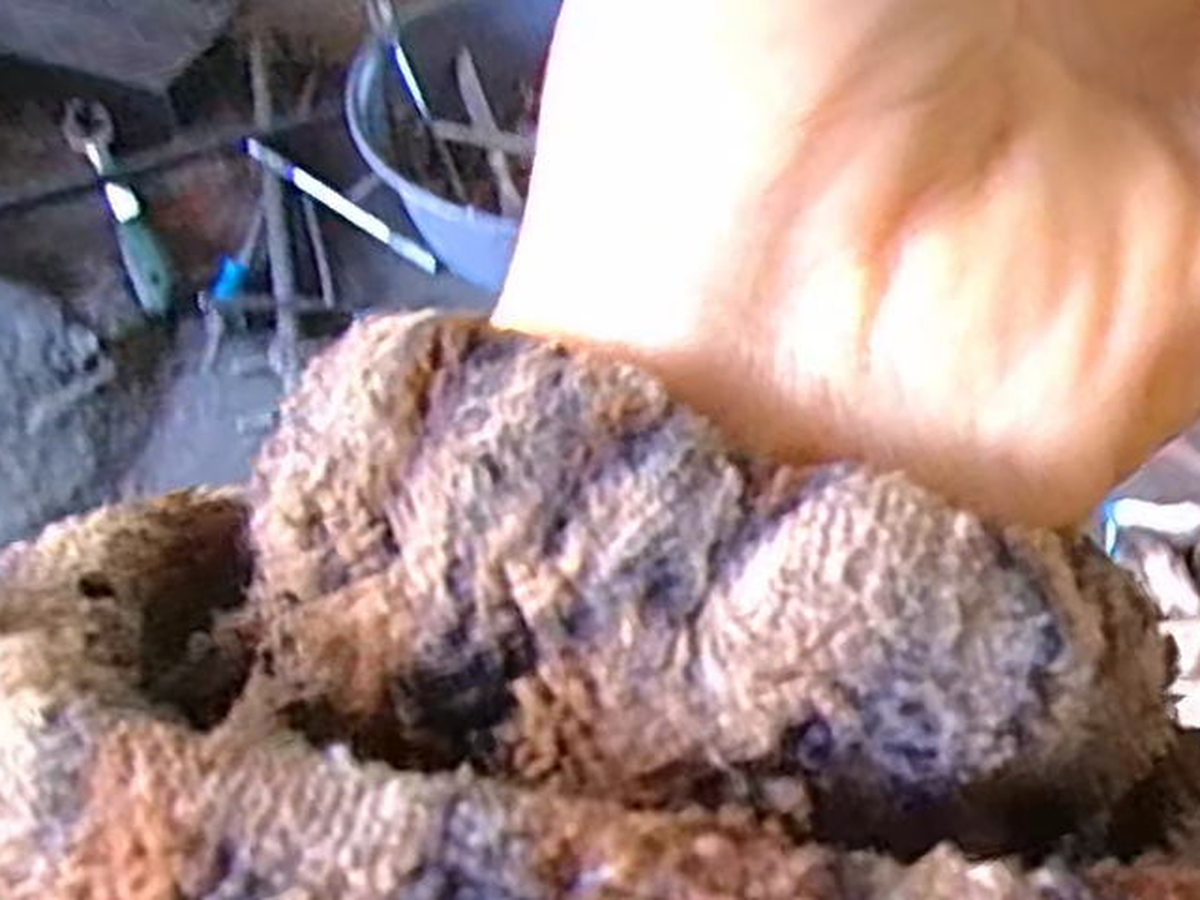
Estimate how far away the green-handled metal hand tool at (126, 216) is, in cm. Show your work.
Edges: (74, 99), (168, 315)
Real size parallel to the image plane ≈ 18.8 cm
Apparent size = √((168 - 74)² + (315 - 99)²) = 236 px
Focal length ≈ 1230 px
Depth = focal length × real size / apparent size = 1230 × 18.8 / 236 = 98.0 cm
